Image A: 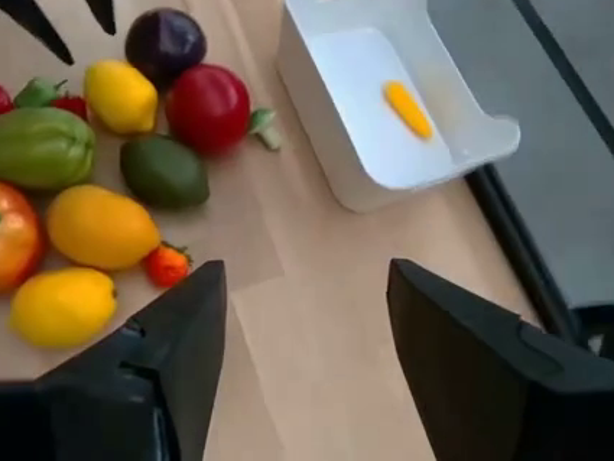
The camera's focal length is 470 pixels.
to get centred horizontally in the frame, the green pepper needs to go right.
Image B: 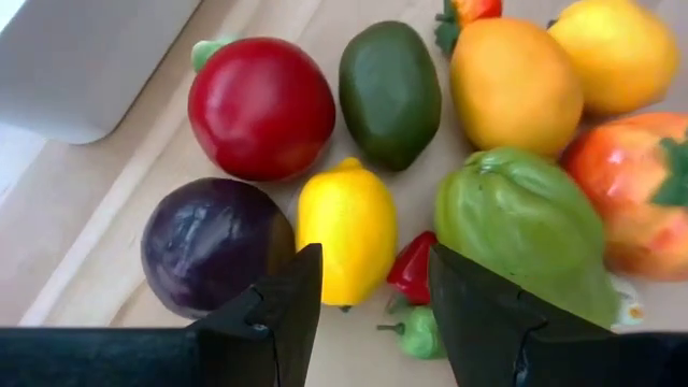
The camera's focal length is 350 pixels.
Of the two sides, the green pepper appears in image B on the right.
